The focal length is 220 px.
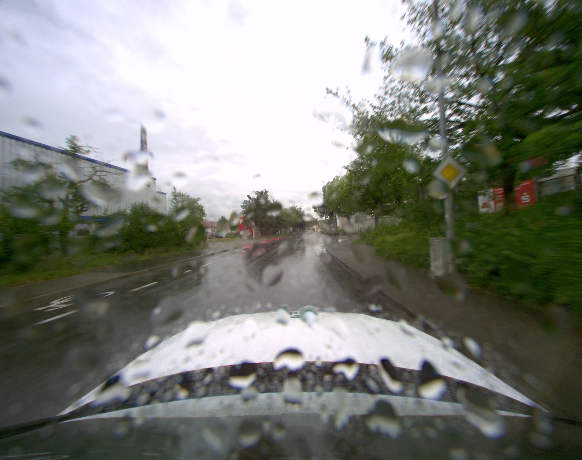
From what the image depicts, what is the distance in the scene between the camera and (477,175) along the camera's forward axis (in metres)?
5.40

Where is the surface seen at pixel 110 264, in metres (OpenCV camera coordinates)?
(-7.90, 1.51, 9.31)

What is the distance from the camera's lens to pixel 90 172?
10.4 meters

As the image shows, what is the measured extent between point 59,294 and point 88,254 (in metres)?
5.84

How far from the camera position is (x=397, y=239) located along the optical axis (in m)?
9.78

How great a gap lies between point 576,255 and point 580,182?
23.7ft

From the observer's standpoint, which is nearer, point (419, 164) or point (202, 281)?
point (419, 164)

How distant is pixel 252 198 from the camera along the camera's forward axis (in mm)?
42361

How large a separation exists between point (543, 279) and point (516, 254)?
1.78 feet

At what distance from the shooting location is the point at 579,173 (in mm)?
7140

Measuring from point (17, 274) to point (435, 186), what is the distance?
2163 centimetres

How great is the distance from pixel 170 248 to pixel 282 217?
30.6 meters

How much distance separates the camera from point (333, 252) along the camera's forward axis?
512 inches

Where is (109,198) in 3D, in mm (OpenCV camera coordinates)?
(-10172, -1634, 11953)

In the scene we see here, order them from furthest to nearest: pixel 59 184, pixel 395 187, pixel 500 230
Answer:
pixel 395 187 > pixel 59 184 > pixel 500 230

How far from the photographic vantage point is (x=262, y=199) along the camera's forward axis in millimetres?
42511

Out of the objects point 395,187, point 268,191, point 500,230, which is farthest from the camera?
point 268,191

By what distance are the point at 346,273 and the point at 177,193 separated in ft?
89.3

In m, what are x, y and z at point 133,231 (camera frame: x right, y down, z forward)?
(-8.66, 0.14, 11.66)

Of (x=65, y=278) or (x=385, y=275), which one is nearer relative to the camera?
(x=385, y=275)

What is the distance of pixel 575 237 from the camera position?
3.28 meters

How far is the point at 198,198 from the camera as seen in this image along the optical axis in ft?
92.6

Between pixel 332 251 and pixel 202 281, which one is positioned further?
pixel 202 281
